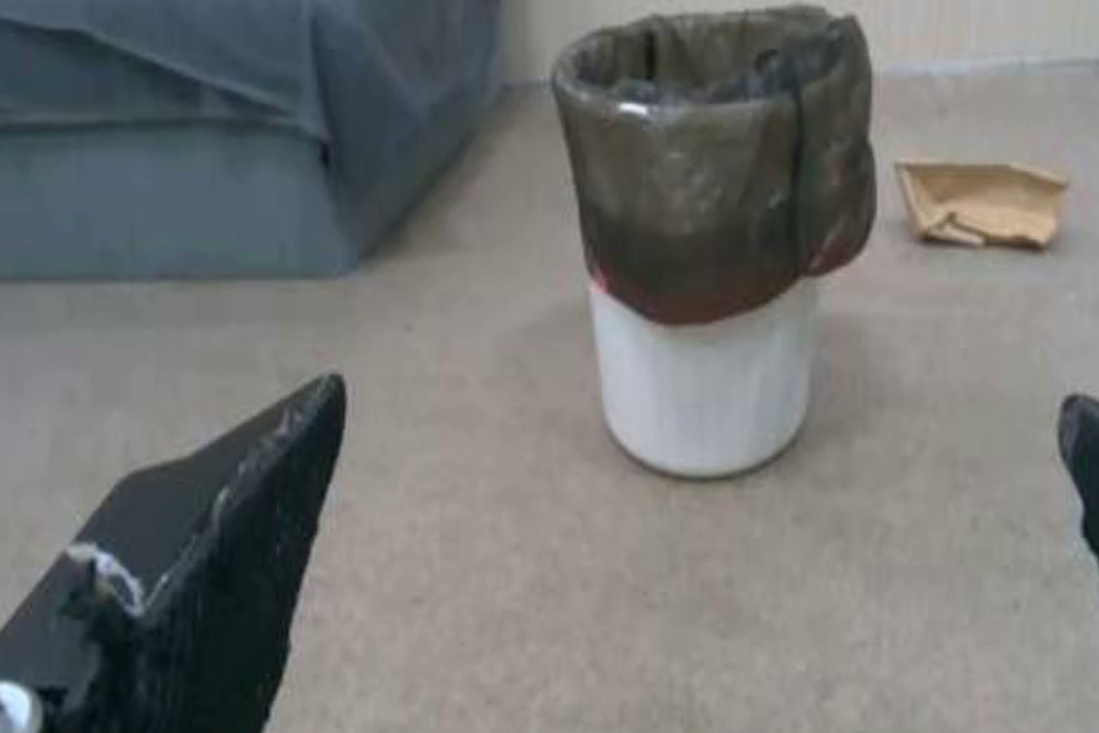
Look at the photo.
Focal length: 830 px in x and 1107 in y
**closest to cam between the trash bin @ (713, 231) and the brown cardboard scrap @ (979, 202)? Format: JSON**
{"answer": "trash bin"}

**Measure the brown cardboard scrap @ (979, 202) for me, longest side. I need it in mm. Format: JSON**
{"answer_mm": 180}

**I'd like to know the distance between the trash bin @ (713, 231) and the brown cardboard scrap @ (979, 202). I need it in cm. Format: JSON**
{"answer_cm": 56.3}

